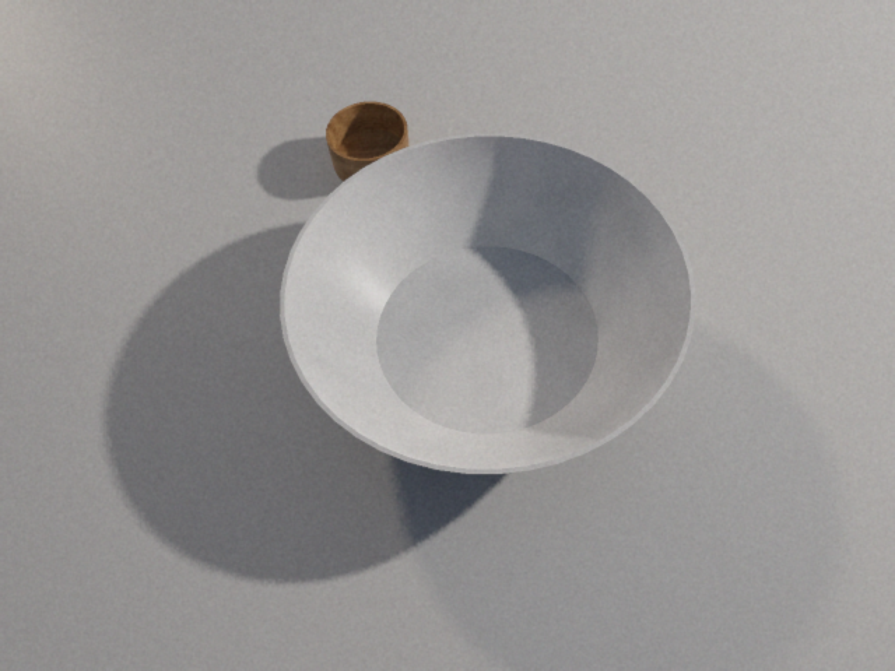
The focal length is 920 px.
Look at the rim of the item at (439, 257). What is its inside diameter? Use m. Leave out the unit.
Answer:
0.129
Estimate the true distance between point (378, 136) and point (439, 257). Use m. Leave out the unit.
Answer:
0.069
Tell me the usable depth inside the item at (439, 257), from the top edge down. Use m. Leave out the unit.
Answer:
0.031
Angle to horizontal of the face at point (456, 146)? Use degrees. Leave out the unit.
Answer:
63
